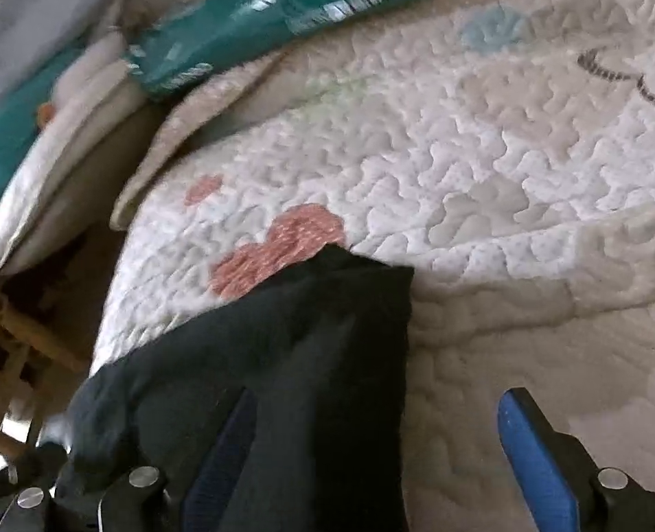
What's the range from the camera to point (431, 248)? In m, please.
0.212 meters
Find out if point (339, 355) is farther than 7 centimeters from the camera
yep
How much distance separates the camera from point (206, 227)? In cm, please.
31.0 centimeters
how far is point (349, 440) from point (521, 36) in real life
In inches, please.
13.3 inches
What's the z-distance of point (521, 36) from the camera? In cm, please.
29.1 centimeters
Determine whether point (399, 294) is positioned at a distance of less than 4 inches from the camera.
nope
